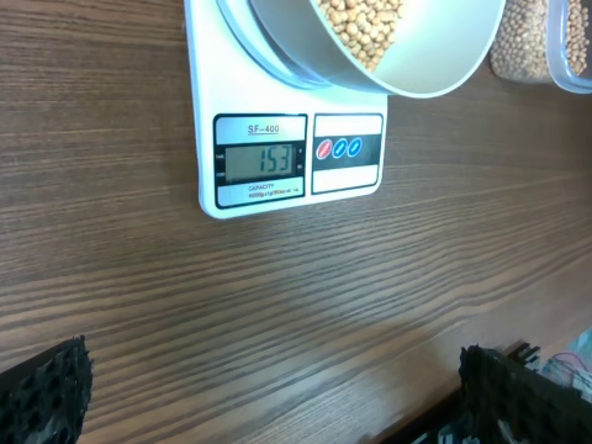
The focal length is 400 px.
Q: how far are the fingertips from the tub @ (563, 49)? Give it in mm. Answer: About 395 mm straight-line.
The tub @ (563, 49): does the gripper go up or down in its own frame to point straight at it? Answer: You'd move up.
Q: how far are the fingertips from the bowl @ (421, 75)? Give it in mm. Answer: About 191 mm straight-line.
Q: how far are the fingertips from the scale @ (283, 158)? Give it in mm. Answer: About 177 mm straight-line.
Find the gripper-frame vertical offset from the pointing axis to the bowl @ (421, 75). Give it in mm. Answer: The gripper should go 48 mm up.
